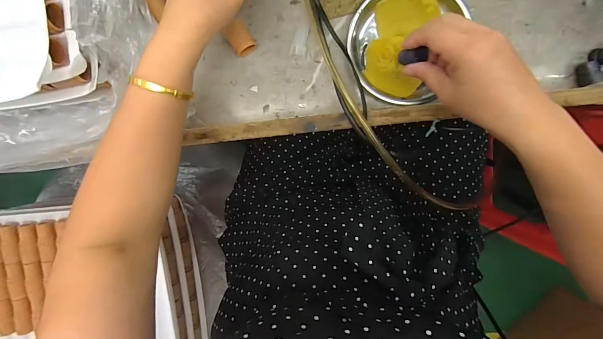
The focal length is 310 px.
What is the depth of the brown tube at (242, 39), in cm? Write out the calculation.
Edge pixels: (230, 22), (250, 53)
True size: about 4.3 cm
Size in the image = sqrt((250 - 230)^2 + (53 - 22)^2) = 37 px
Depth = focal length * true size / size in the image = 310 * 4.3 / 37 = 36.0 cm
